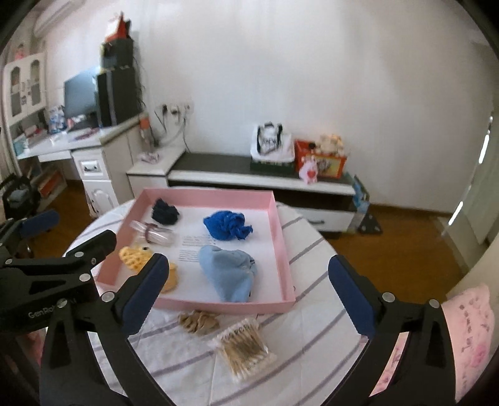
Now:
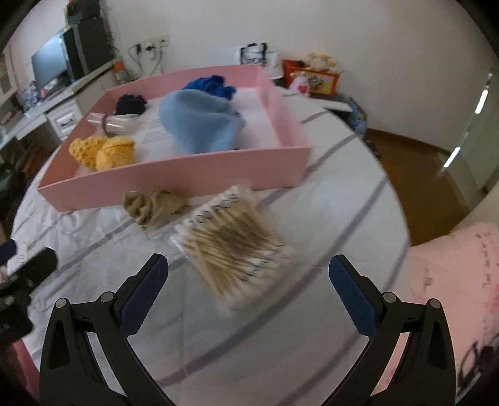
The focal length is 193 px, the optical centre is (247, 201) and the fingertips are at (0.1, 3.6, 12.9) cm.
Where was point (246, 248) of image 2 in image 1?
[250, 353]
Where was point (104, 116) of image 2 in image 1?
[147, 228]
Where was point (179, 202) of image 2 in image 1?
[213, 322]
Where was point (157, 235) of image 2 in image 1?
[197, 336]
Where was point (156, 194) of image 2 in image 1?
[200, 317]
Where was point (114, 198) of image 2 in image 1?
[164, 307]
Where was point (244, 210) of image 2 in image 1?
[251, 334]
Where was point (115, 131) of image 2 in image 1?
[155, 242]
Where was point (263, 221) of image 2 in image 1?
[261, 339]
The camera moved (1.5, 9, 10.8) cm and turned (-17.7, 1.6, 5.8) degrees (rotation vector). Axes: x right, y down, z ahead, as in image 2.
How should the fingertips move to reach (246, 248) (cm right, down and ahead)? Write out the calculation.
Same point in image 1: (250, 353)
Lens distortion: too large to triangulate
Estimated depth: about 11.7 cm
Right of the camera = (x - centre x) * depth / focal length = (246 - 247) * 11.7 / 193 = -0.1 cm
Down from the camera = (y - centre y) * depth / focal length = (248 - 201) * 11.7 / 193 = 2.8 cm
From the fingertips = (right, down, depth) - fingertips = (-0.1, 2.8, 11.7) - (0.1, 3.6, 12.9) = (-0.2, -0.8, -1.2) cm
Would closing now pinch that exact spot? maybe
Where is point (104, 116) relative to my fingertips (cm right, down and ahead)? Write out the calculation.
Same point in image 1: (147, 228)
Lens distortion: too large to triangulate
Estimated depth: about 19.3 cm
Right of the camera: about -19.8 cm
Down from the camera: about -11.8 cm
From the fingertips = (right, down, depth) - fingertips = (-19.8, -11.8, 19.3) - (0.1, 3.6, 12.9) = (-19.9, -15.4, 6.4) cm
Would closing now pinch that exact spot? no
